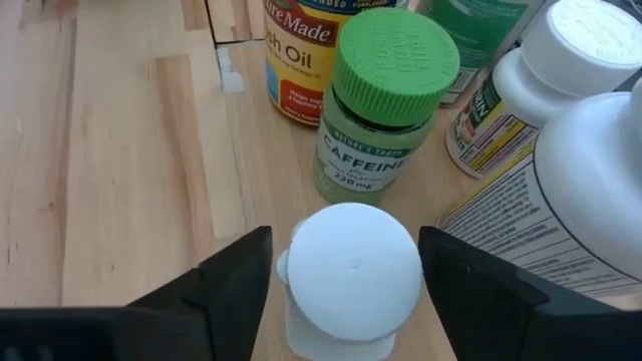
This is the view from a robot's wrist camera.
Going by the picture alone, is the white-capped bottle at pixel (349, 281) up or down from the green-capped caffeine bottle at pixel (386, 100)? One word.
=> Down
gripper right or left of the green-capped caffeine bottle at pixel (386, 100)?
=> Left
